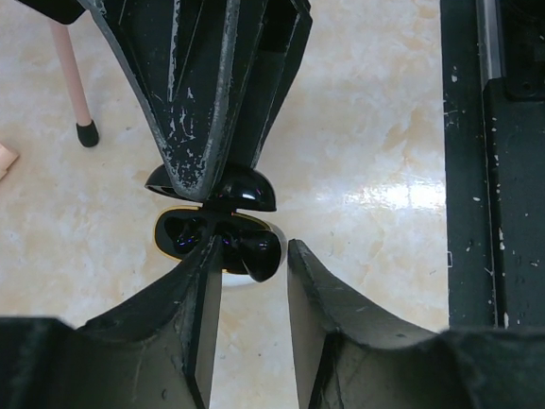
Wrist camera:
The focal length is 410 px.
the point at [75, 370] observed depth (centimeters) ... 3.8
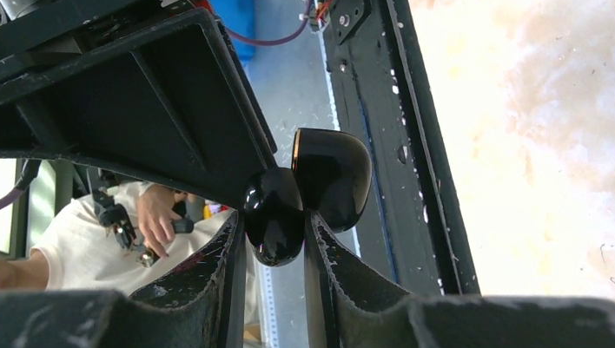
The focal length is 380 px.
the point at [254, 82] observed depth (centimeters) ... 81.0
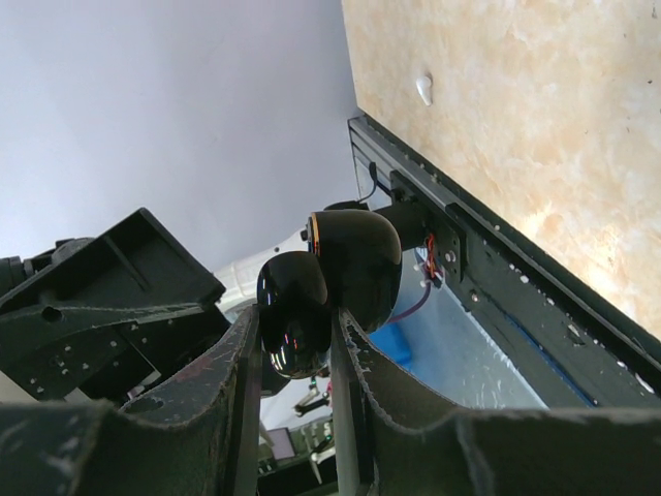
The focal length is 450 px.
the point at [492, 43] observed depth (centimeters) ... 34.5
